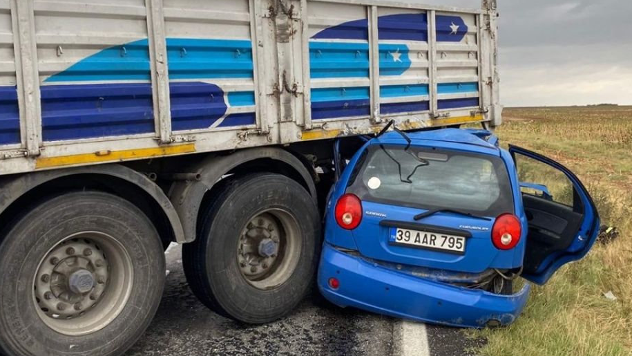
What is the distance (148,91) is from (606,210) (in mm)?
7023

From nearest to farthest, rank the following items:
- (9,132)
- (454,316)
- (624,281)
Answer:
(9,132), (454,316), (624,281)

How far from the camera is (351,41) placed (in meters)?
5.75

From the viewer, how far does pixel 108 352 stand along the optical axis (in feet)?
13.2

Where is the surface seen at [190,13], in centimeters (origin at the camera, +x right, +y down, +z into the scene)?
(-89, -117, 444)

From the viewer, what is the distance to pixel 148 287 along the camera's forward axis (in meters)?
4.26

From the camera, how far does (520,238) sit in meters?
4.63

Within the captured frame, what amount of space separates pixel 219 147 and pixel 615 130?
3246cm

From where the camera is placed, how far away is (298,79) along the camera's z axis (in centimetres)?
526

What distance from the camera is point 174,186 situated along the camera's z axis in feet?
15.4

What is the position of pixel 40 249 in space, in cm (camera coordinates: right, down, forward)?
(-164, 43, 379)

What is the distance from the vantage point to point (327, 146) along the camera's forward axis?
622cm

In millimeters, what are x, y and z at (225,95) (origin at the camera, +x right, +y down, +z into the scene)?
(-682, -626, 4733)

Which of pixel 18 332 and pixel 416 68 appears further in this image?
pixel 416 68

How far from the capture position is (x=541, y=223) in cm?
582

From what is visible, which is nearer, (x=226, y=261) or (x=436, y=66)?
(x=226, y=261)

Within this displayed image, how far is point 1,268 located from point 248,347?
166 cm

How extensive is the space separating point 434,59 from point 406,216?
8.64ft

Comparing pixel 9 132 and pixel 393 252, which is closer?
pixel 9 132

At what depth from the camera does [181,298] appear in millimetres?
5426

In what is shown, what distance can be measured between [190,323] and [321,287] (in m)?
1.03

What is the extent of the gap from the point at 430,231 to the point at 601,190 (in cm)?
787

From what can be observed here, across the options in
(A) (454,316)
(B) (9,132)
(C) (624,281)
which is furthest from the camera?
(C) (624,281)
